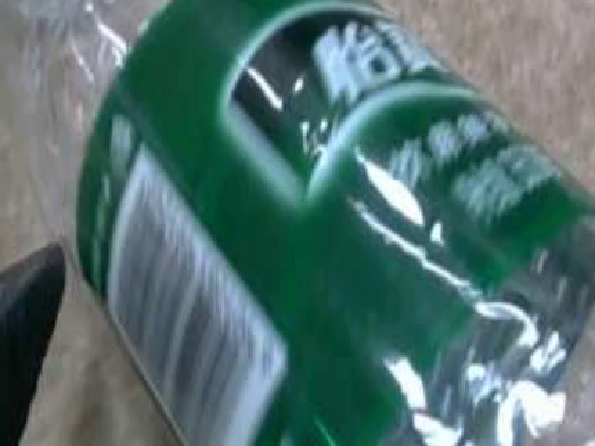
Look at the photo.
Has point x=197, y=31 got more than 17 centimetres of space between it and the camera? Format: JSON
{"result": false}
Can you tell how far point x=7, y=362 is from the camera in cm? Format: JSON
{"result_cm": 9.9}
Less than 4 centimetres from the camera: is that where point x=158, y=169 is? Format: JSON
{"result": false}
